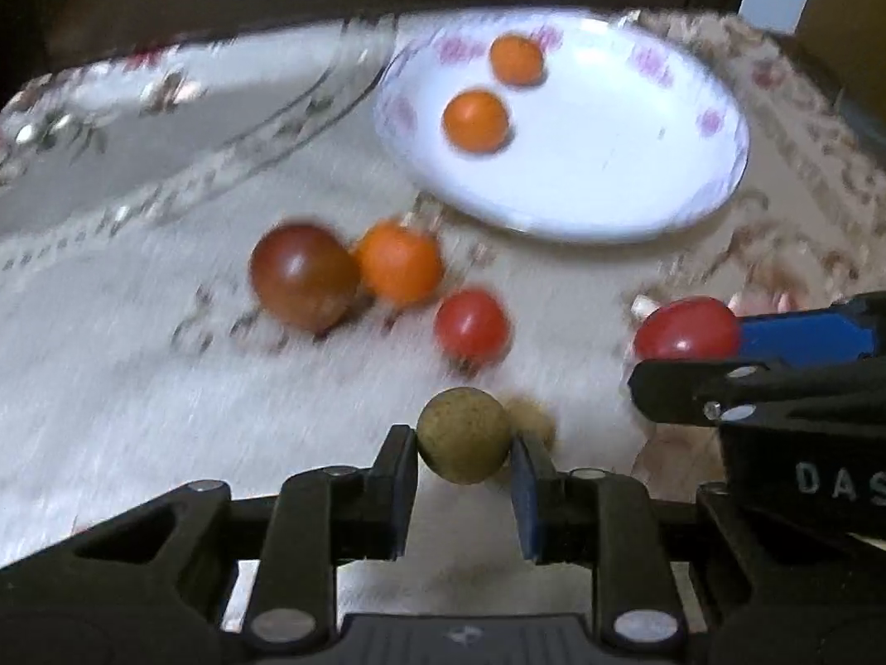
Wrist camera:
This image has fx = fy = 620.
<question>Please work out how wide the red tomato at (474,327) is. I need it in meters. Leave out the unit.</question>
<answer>0.03</answer>
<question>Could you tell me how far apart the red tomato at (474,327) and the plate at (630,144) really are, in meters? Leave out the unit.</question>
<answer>0.15</answer>
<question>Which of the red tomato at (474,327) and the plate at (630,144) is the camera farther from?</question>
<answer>plate</answer>
